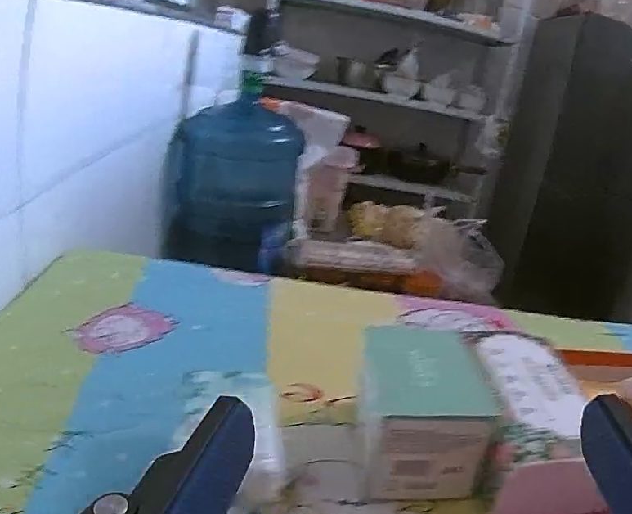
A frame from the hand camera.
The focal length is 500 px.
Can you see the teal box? yes
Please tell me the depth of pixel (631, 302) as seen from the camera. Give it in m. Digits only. 2.05
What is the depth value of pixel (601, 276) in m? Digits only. 1.96
